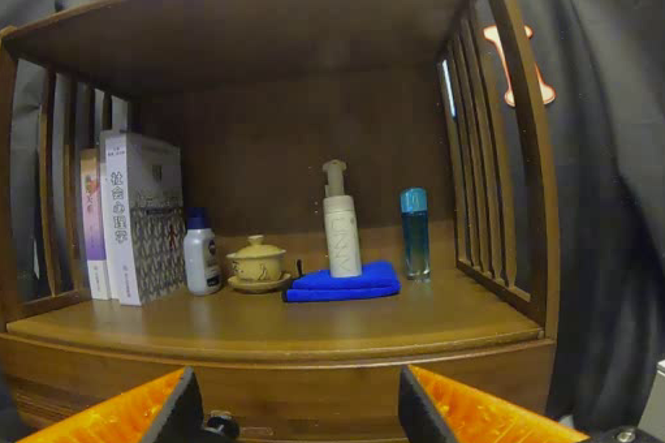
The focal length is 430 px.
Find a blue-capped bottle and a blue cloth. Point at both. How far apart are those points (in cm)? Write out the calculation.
Blue-capped bottle: at (418, 258), depth: about 56.9 cm
Blue cloth: at (319, 288), depth: about 50.9 cm
Offset across the image: about 14.3 cm
Depth offset = 56.9 - 50.9 = 6.0 cm
Total distance = sqrt(offset across the image^2 + depth offset^2) = sqrt(14.3^2 + 6.0^2) = 15.5 cm
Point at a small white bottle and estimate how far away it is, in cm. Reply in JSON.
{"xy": [336, 203], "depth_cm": 59.4}
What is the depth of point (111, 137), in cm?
52.7
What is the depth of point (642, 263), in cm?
88.4
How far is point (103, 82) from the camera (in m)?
0.615
